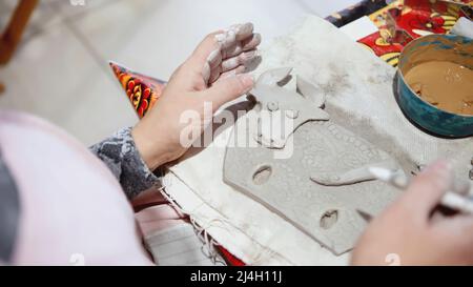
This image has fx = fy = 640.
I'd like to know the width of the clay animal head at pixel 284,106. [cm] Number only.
9.5
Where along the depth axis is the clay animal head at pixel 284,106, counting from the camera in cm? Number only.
78.5
